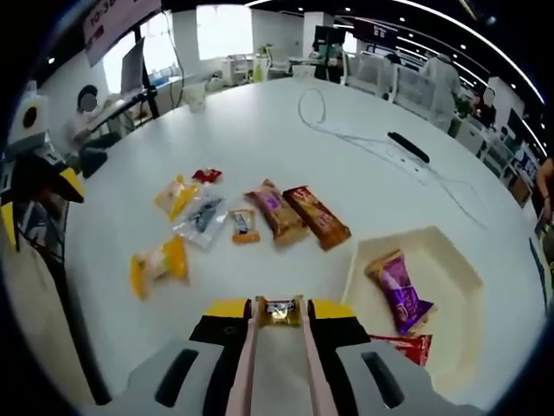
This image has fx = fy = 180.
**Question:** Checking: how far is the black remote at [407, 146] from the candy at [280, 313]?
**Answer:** It's about 40.5 centimeters.

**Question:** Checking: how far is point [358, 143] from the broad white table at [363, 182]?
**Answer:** It's about 12.3 centimeters.

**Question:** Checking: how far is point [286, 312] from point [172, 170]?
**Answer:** It's about 27.2 centimeters.

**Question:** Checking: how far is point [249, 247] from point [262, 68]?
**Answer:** It's about 398.2 centimeters.

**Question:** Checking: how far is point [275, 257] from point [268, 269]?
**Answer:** It's about 1.4 centimeters.

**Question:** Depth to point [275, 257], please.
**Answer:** Maybe 17.2 centimeters.

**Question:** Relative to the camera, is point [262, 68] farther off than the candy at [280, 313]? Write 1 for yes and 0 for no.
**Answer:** 1

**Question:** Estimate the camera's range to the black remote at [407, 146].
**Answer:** Its depth is about 31.2 centimeters.

